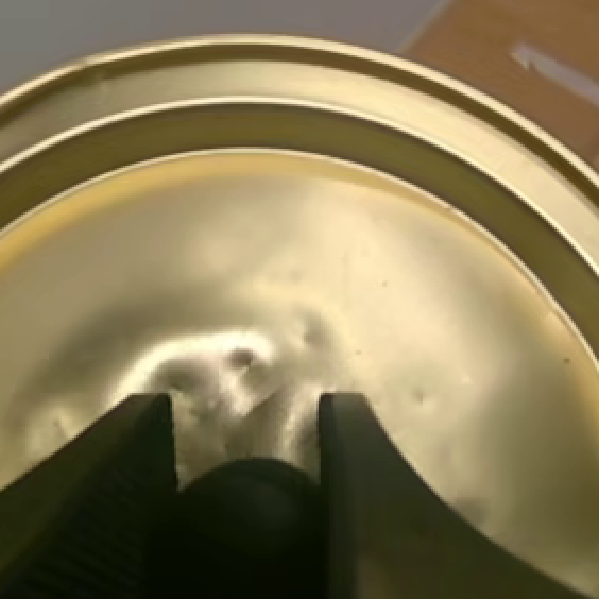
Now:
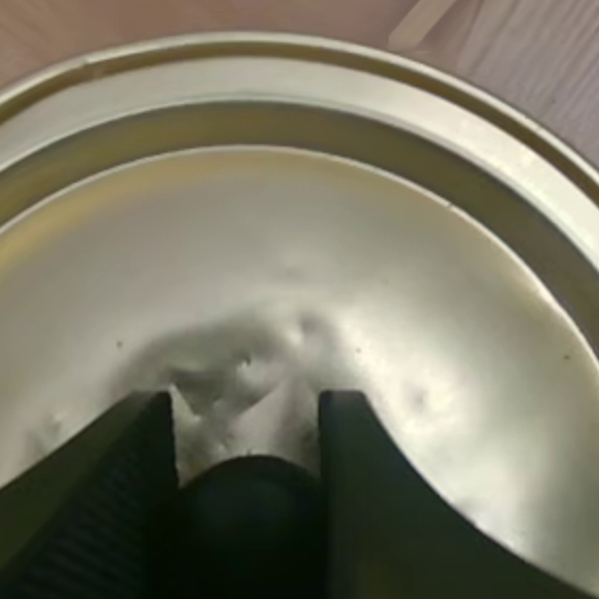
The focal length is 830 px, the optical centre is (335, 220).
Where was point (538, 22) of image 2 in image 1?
hidden
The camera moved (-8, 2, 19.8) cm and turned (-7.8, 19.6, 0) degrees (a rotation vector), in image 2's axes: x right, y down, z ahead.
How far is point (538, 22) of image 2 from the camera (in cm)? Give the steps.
Same point in image 1: hidden, so can't triangulate
Depth by eye ≈ 24.4 cm
